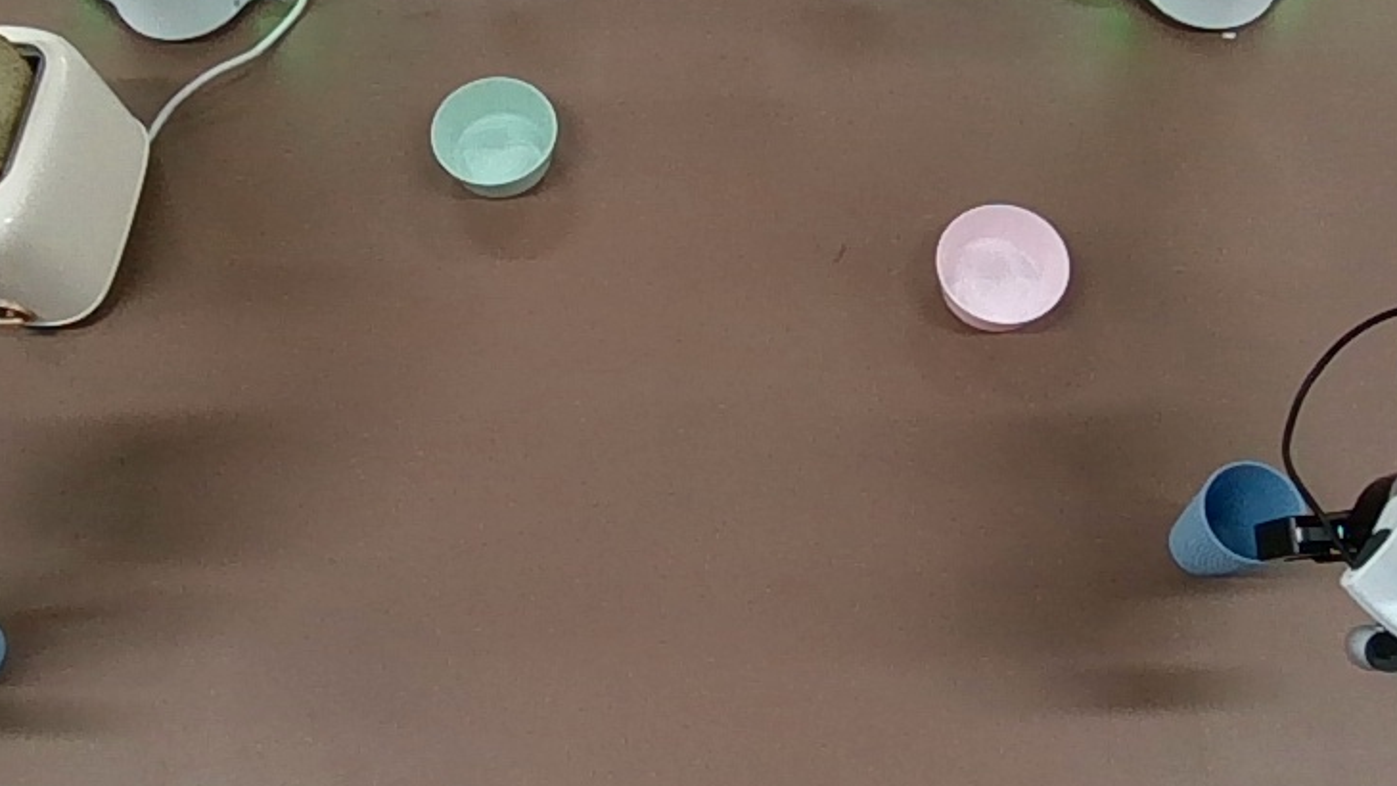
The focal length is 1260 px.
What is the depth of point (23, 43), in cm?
109.2
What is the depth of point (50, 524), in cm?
112.4
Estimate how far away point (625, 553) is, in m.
1.102
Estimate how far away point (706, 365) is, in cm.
116.5
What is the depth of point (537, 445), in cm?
114.0
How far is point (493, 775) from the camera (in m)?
1.036
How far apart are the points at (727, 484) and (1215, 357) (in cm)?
46.5
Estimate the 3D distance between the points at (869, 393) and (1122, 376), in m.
0.231
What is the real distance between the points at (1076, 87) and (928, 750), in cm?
67.1
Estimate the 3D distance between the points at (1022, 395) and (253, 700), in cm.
72.0
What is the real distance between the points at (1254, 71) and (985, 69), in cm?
26.8
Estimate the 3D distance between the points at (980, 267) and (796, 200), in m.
0.187
